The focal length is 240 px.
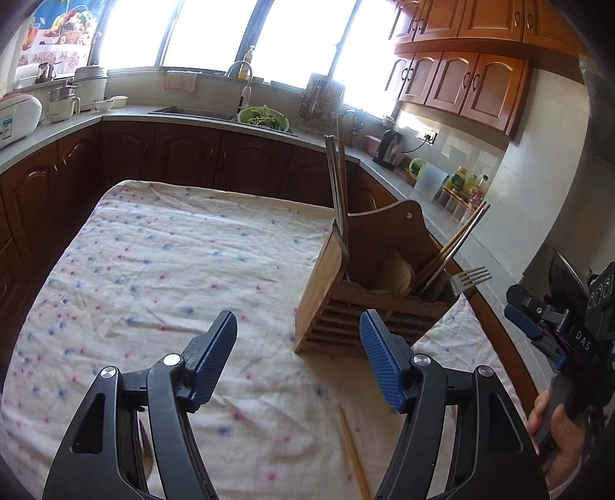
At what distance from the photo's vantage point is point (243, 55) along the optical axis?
123.6 centimetres

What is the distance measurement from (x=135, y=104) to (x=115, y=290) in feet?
5.291

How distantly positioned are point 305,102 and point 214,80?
0.631 meters

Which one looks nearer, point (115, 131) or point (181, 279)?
point (181, 279)

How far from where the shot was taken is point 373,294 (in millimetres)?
197

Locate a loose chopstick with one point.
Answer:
[354, 453]

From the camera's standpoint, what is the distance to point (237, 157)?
42.43 inches

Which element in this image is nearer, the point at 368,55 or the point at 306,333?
the point at 306,333

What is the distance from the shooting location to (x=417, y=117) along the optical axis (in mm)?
1433

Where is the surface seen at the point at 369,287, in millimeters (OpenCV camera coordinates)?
(85, 40, 261)

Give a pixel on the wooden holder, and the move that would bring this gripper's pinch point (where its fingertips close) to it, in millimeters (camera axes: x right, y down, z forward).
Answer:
[368, 292], offset (63, -1, 66)

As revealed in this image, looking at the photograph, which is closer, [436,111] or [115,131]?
[115,131]

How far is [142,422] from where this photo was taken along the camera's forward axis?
0.133m

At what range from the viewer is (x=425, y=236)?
0.771 feet

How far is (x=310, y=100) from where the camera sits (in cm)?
125.2

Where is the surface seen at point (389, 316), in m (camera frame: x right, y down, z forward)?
(0.092, 0.063, 0.215)

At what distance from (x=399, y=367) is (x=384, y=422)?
0.208 metres

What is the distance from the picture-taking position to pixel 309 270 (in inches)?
14.84

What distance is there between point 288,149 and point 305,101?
46.8 cm
